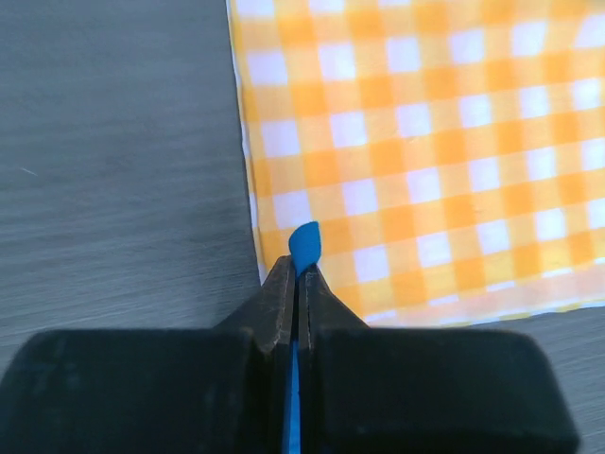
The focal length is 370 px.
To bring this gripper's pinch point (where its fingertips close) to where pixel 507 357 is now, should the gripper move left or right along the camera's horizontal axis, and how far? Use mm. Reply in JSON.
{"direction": "right", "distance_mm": 21}

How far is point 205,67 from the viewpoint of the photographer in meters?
0.262

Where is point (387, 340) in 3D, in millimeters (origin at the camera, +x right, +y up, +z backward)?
(8, -11, -34)

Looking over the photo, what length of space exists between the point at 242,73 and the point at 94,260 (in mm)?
167

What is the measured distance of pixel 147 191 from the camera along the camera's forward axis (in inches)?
10.17

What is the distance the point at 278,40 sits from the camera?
0.264 meters

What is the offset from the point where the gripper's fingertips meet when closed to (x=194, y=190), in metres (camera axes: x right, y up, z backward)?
(-0.075, 0.044, -0.114)

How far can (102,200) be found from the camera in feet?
0.832

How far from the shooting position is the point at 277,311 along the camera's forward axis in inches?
3.58

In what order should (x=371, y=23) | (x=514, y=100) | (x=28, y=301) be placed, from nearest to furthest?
(x=28, y=301) < (x=371, y=23) < (x=514, y=100)

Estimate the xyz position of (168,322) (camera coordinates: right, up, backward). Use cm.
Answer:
(-9.7, -6.8, -26.3)

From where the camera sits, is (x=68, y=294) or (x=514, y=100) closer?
(x=68, y=294)

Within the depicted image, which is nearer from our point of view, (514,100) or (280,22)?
(280,22)

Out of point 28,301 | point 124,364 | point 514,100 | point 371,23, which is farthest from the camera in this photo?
point 514,100

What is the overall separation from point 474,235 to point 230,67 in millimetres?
226

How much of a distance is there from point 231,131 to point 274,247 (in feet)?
0.291

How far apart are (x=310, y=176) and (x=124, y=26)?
16.4 centimetres

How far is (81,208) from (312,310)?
22.5 cm

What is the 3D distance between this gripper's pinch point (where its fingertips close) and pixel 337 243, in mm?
130

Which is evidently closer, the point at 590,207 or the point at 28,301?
the point at 28,301

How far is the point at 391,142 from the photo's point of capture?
0.922ft

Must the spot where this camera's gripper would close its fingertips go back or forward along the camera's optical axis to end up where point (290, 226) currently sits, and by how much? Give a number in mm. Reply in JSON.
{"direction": "forward", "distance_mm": 120}

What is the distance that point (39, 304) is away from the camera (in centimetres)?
24.9

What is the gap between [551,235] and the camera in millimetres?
306

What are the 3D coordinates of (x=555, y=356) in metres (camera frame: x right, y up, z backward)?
(0.217, -0.112, -0.316)

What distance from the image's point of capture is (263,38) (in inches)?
10.34

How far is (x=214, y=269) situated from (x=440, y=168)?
18.8 centimetres
